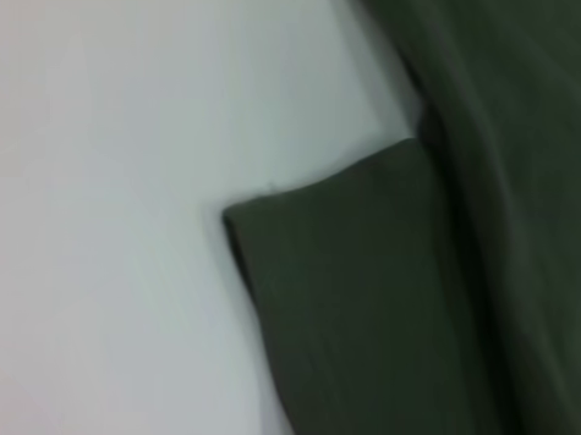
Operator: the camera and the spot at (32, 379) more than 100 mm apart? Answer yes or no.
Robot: Yes
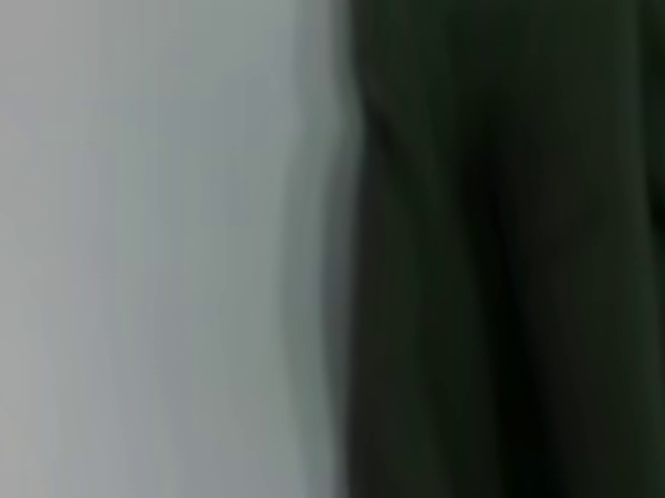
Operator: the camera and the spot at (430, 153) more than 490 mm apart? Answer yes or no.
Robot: No
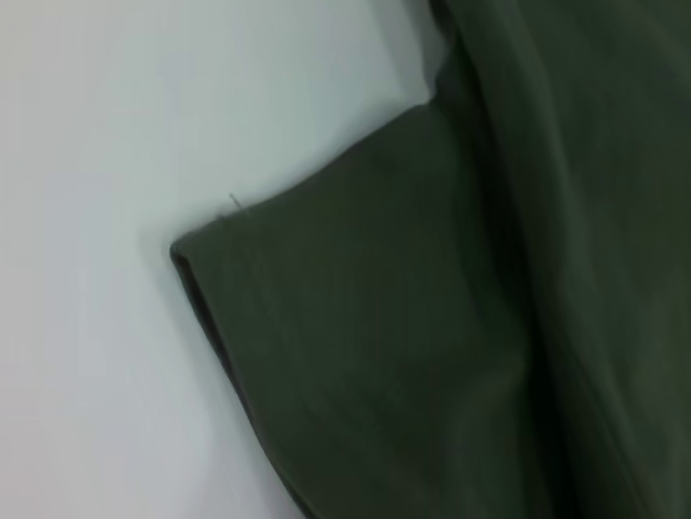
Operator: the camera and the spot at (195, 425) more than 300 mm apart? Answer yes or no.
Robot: No
